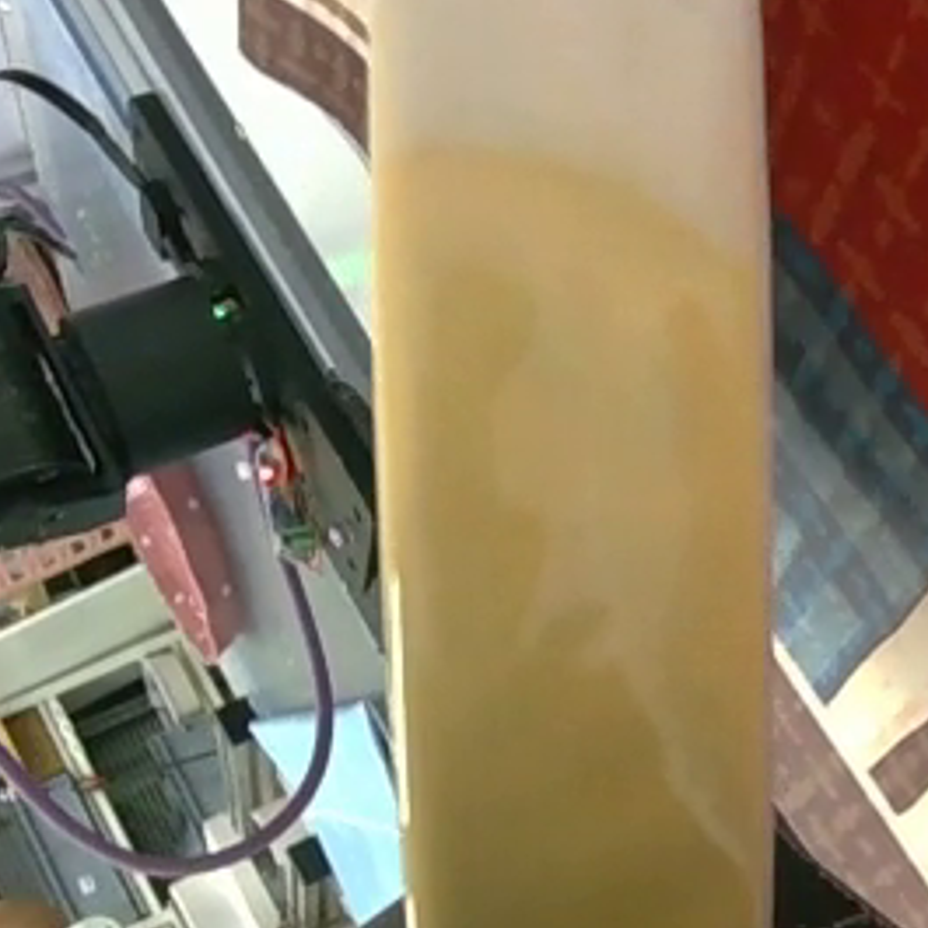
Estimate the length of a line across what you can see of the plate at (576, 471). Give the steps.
Physical span ~ 1.8 cm
Edge pixels: (390, 605), (768, 605)
Span in pixels = 768 - 390 = 378 px
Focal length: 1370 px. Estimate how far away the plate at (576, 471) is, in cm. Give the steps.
Distance from the camera = focal length * physical span / span in pixels = 1370 * 1.8 / 378 = 6.5 cm
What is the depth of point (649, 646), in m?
0.065
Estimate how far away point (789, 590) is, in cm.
26.5
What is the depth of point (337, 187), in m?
0.383
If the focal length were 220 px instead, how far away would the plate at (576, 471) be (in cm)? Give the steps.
Distance from the camera = focal length * physical span / span in pixels = 220 * 1.8 / 378 = 1.0 cm
